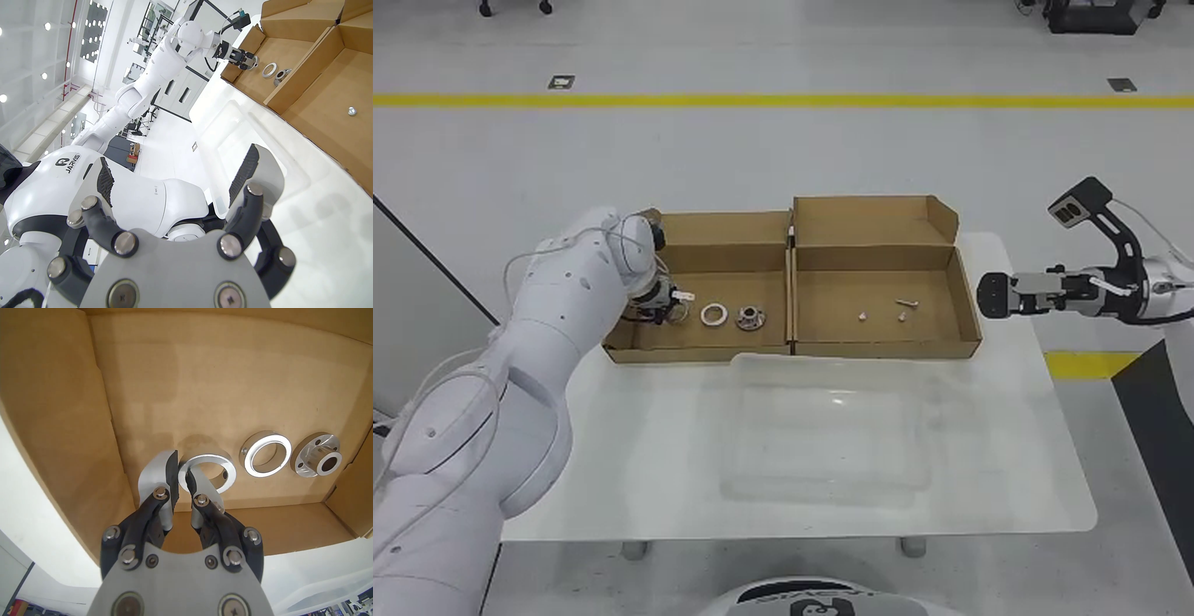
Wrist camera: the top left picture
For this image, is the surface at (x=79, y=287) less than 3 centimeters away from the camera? no
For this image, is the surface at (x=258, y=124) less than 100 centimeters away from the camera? yes
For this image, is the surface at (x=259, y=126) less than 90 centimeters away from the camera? yes
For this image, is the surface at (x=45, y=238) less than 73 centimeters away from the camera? yes
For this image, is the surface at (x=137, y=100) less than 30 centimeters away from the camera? no
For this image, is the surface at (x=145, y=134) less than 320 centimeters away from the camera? no
